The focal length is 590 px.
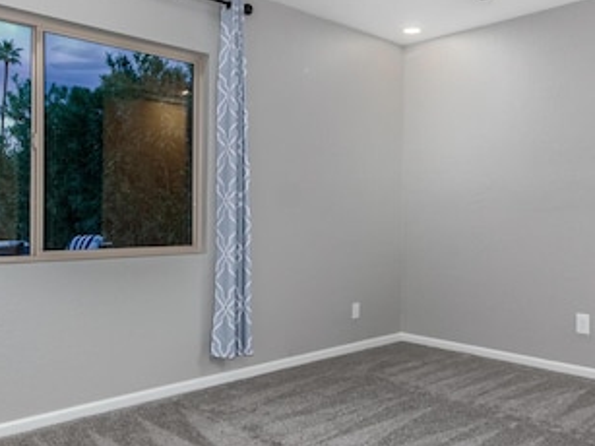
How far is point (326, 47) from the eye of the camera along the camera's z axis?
4.41m

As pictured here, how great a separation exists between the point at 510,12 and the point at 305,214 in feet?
6.81

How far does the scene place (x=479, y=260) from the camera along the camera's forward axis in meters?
4.46

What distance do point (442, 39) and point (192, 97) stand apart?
217cm

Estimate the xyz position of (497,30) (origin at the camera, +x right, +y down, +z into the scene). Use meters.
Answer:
(1.53, -1.47, 4.33)

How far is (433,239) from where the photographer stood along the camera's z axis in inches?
188

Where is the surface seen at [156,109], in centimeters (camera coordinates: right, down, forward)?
(-86, -70, 370)

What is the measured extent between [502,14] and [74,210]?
3.18 meters

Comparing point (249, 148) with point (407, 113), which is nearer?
point (249, 148)

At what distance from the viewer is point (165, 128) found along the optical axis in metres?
3.74

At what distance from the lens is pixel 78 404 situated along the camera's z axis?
10.8 ft

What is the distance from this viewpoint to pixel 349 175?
4.61 m

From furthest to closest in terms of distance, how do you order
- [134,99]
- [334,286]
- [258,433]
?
[334,286] > [134,99] > [258,433]

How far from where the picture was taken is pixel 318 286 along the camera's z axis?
4.42 meters

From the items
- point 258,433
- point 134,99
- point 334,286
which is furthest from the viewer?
point 334,286

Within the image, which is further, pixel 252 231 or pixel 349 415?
pixel 252 231

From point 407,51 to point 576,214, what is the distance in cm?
203

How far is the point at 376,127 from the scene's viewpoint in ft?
15.8

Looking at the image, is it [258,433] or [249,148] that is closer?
[258,433]

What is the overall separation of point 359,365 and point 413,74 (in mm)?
2462

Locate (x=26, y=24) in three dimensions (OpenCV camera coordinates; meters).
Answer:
(-1.39, -1.04, 3.18)

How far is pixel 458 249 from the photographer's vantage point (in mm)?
4606

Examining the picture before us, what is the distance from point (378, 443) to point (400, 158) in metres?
2.76
